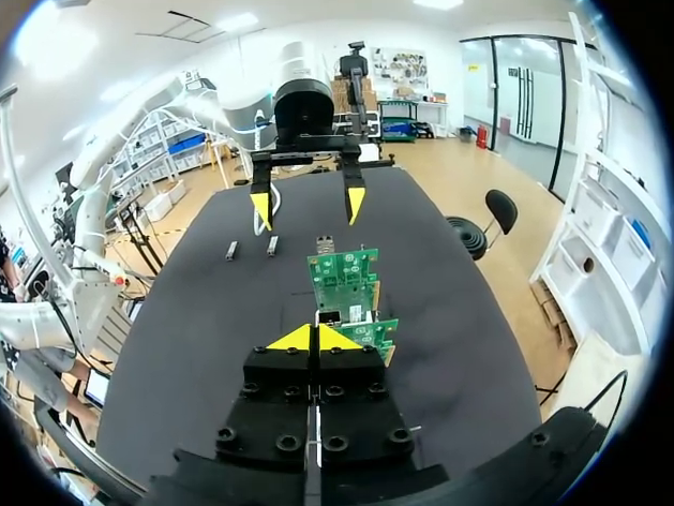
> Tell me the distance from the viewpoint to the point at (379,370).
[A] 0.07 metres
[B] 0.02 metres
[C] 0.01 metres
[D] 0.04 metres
A
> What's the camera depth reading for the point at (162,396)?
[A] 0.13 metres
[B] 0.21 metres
B
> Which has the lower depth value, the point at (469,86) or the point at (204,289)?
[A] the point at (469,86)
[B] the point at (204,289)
B
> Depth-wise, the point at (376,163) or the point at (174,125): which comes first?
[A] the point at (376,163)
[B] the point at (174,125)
A
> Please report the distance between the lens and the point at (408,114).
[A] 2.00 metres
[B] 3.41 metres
B
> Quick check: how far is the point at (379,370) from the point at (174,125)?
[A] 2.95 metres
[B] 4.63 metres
B
